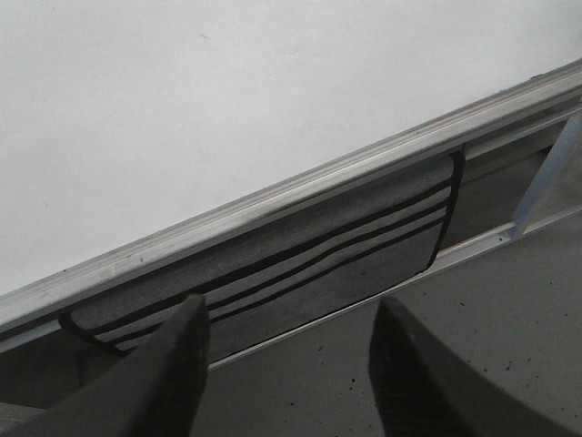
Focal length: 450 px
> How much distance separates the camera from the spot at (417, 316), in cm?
106.2 cm
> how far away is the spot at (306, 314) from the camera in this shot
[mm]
608 mm
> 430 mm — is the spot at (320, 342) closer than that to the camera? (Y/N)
N
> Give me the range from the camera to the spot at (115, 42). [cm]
24.8 cm
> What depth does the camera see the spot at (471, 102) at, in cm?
31.3 cm
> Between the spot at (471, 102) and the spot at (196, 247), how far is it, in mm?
215 mm
